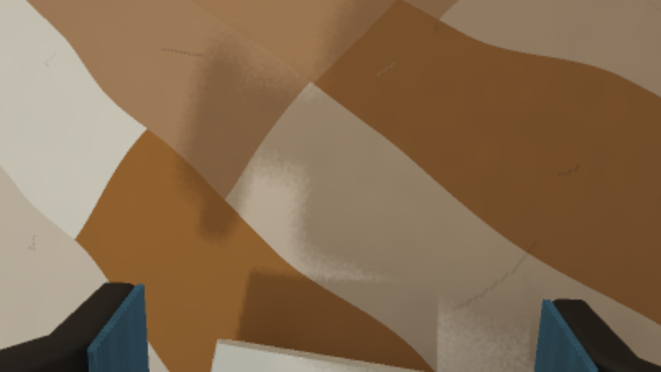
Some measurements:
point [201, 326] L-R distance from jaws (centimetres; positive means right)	-3.9
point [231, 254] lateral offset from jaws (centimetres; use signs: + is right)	-3.3
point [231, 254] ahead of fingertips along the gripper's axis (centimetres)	3.9
